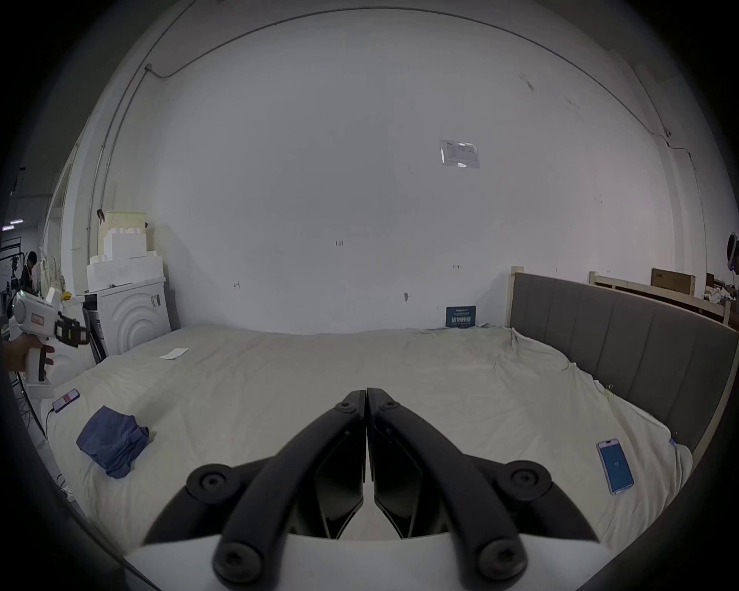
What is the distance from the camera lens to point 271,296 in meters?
1.15

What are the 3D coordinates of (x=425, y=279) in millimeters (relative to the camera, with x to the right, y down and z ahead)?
(288, -86, 1103)

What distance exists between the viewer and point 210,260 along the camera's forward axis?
112.6 cm

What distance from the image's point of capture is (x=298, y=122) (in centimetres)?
96.2

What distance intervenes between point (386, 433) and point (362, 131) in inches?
51.28

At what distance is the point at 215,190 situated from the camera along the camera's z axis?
104.6 cm

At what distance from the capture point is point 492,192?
3.286ft

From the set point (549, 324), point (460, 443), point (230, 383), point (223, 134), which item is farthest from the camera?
point (223, 134)

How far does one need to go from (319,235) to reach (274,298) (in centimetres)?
42.9

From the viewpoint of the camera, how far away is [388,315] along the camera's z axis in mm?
1141

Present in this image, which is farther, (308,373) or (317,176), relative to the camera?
(317,176)

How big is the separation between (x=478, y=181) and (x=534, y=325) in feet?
2.60

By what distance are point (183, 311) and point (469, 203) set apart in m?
1.97

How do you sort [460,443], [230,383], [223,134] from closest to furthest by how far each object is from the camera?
[460,443] < [230,383] < [223,134]

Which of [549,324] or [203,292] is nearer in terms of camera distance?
[549,324]

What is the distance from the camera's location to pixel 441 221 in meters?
1.05

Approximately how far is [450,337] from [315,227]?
0.86m

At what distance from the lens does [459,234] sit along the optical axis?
1.05 metres

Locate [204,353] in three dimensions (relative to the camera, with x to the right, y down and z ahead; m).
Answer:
(-0.726, 0.253, 0.762)

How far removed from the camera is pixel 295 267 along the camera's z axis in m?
1.11

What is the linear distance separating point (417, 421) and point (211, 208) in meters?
1.54

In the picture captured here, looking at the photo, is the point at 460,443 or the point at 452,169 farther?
the point at 452,169

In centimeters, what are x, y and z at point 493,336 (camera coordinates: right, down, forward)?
(55.9, 18.5, 88.3)
